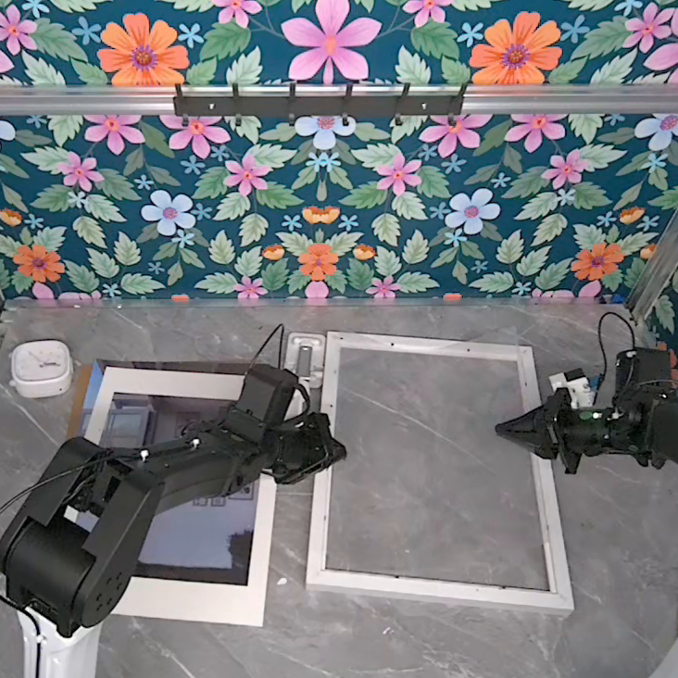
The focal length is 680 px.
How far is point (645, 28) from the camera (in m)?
0.889
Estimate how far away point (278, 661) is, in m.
0.842
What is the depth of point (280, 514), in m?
0.962
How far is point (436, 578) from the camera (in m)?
0.914
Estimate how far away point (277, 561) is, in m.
0.920
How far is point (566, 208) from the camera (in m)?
1.111
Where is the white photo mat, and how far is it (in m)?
(232, 605), 0.901 m
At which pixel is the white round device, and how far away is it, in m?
(41, 367), 1.089 m
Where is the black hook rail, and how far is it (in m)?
(235, 106), 0.938 m
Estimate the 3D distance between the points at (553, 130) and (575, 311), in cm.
35.6
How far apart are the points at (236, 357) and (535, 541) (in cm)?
54.5
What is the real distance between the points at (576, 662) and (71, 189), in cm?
98.1
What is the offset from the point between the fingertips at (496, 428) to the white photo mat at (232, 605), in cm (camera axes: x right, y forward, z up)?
-36.5, -4.7, -23.1
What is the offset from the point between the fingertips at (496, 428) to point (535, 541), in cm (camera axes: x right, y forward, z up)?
4.9, -1.5, -15.4
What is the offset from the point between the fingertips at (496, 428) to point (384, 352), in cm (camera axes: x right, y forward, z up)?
-12.8, 18.8, 11.0
